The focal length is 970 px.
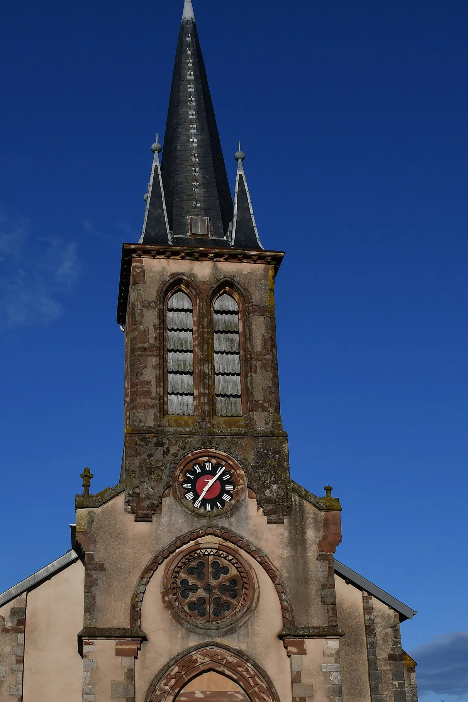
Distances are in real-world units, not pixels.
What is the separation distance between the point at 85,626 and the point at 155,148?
14.2 meters

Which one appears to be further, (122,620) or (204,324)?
(204,324)

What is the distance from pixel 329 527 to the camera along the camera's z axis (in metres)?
22.5

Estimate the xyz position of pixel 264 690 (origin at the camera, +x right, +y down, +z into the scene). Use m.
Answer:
(0.66, 7.42, 20.87)

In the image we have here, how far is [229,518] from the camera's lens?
73.7 feet

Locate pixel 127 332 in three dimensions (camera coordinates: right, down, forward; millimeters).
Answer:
(-2764, -482, 25179)

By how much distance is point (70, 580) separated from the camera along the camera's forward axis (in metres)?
21.9

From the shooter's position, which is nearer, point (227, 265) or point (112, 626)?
point (112, 626)

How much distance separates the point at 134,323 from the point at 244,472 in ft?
15.8

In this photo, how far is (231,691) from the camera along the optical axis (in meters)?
21.0

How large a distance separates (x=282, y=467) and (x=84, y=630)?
19.9 ft

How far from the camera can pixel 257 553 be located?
22107 millimetres

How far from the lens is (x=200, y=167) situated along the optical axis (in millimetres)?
27970

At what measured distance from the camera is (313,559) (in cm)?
2223

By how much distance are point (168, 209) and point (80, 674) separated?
12.6 meters

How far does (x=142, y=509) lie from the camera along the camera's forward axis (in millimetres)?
22178

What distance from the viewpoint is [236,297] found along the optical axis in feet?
83.7

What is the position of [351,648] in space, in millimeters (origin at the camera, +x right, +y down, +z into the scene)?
(2711, 6871, 22209)

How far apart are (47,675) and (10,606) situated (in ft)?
5.61

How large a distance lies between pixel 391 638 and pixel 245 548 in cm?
399
